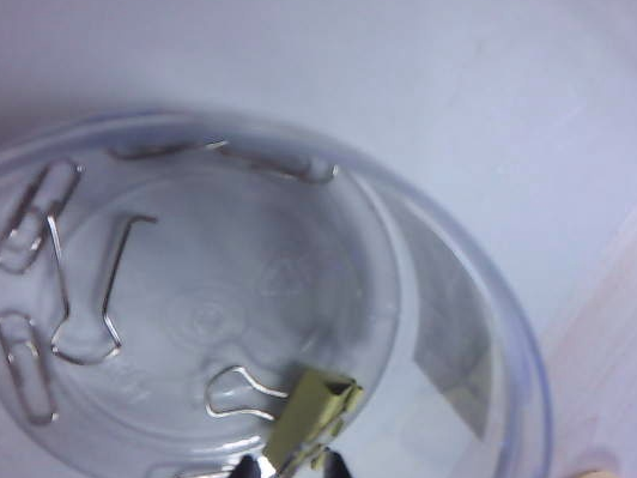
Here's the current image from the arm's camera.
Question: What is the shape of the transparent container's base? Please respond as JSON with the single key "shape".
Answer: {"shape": "round"}

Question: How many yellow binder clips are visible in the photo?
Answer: There is one yellow binder clip visible.

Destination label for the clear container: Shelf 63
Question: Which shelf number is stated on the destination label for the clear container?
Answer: The destination label states shelf 63.

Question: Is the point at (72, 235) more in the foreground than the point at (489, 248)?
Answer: Yes.

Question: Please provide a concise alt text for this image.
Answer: A clear container holding a binder clip and several pieces of bent metal wire, including paper clips, viewed from above.

